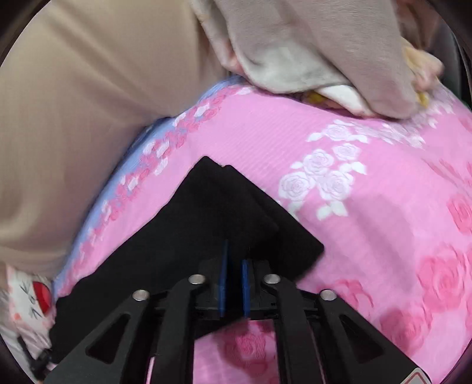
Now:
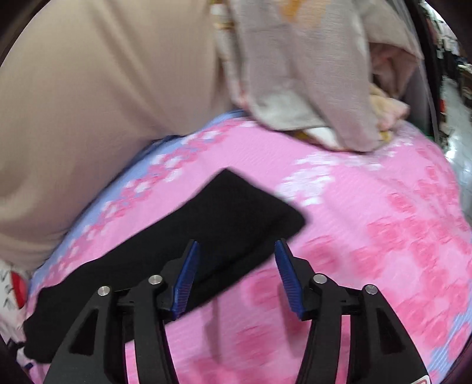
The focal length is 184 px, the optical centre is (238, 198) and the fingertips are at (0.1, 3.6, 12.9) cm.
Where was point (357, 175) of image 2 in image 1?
[398, 157]
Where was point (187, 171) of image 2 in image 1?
[175, 159]
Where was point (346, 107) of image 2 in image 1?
[372, 56]
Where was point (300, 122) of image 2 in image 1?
[310, 80]
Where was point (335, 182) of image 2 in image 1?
[368, 173]
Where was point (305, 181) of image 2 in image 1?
[323, 171]
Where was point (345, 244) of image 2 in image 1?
[384, 297]
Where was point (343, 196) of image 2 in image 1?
[380, 198]
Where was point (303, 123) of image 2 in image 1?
[315, 80]
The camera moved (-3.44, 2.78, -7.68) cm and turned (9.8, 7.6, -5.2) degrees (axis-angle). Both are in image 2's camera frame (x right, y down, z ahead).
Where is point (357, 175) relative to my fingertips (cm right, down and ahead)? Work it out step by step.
Same point in image 1: (398, 157)
Lens distortion: significant, but it mostly cancels in the depth
Without the rotation = (398, 157) rotated by (-9.8, -7.6, 5.2) degrees = (359, 203)
Parallax in y = 203 - 175 = 28 px
Pixels from centre = 203 - 198 = 5 px
Depth = (focal length * move down - pixels from centre * move ahead) / parallax = (184 * 2.78 - 5 * (-7.68)) / 28 = (511.52 - (-38.4)) / 28 = 549.92 / 28 = 19.6 cm
Right of the camera ≈ 15.2 cm
Down from the camera ≈ -2.9 cm
From the fingertips = (right, down, depth) - fingertips = (15.2, -2.9, 19.6) - (0.1, 3.6, 12.9) = (15.1, -6.5, 6.7) cm
Between the fingers? no
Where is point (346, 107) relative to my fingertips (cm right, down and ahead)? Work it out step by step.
Same point in image 1: (372, 56)
Lens distortion: too large to triangulate
Depth ≈ 22.6 cm
Right of the camera ≈ 17.0 cm
Down from the camera ≈ -14.3 cm
From the fingertips = (right, down, depth) - fingertips = (17.0, -14.3, 22.6) - (0.1, 3.6, 12.9) = (16.9, -17.9, 9.7) cm
Between the fingers? no
